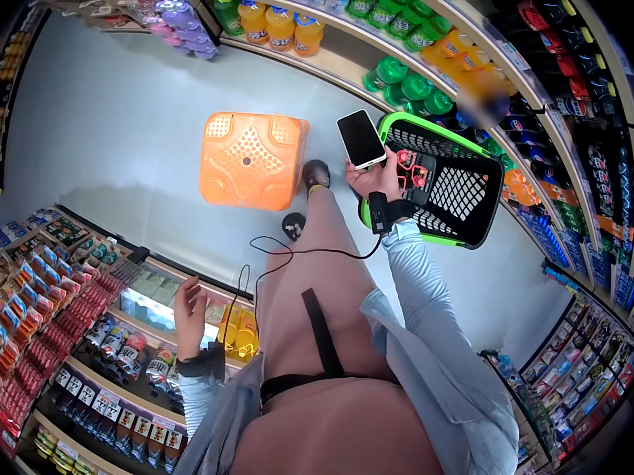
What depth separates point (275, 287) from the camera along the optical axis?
2.506ft

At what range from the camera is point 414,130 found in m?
0.744

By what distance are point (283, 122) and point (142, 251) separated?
45.91 inches

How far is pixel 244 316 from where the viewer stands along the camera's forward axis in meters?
1.207

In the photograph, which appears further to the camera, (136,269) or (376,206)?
(136,269)

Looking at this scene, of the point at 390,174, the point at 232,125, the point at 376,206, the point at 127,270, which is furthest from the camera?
the point at 127,270

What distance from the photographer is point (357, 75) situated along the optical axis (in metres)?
0.869

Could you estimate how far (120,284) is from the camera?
0.817m

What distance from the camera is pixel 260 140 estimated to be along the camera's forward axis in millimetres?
641

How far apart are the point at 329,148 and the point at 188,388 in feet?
3.590

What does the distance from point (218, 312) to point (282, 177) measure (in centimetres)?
79.2

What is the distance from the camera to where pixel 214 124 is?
60.4 centimetres

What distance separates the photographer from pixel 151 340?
0.851 metres

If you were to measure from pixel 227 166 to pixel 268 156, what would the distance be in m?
0.125

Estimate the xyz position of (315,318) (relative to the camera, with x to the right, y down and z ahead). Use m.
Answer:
(-0.002, 0.177, 0.514)

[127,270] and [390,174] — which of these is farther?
[127,270]

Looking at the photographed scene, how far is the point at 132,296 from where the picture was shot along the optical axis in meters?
0.910

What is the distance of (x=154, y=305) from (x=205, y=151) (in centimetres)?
81.3

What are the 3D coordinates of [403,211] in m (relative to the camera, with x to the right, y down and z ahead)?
(0.159, -0.047, 0.425)

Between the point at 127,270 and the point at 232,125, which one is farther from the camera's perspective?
the point at 127,270

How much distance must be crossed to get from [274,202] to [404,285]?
0.478 m

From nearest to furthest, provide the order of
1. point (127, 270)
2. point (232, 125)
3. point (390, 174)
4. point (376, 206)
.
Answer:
point (376, 206) → point (390, 174) → point (232, 125) → point (127, 270)

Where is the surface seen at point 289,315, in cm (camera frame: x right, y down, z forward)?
(-6.9, 19.8, 58.9)
